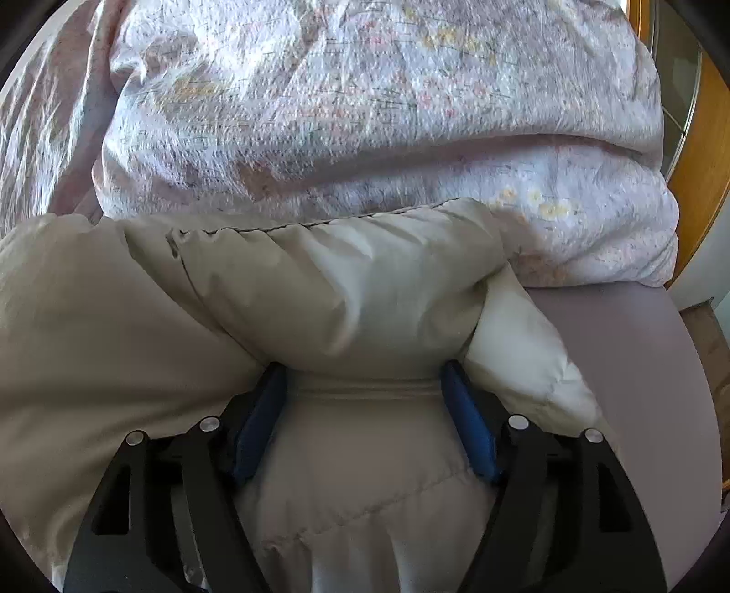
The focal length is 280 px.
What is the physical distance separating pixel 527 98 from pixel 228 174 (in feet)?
0.646

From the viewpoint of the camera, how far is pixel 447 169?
16.1 centimetres

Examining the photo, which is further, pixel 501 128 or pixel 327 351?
pixel 501 128

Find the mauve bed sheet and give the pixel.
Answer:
[630,365]

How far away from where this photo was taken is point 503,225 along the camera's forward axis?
0.172 metres

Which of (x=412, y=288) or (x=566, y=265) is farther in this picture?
(x=566, y=265)

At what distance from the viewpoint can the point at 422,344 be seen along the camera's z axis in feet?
0.335

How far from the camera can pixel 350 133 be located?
0.137m

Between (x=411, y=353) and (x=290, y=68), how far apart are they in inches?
6.34

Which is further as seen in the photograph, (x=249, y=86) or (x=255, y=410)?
(x=249, y=86)

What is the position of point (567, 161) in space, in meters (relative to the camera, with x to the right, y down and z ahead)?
(0.151, -0.097, 0.149)

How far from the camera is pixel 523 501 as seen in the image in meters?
0.040

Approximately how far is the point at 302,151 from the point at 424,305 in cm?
11.2

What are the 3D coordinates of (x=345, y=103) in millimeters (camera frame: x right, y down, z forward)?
(-10, -103, 128)

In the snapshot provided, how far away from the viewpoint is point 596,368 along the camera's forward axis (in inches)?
6.18

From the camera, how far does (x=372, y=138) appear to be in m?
0.138

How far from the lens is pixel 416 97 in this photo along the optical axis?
0.409 ft

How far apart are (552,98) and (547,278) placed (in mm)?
141
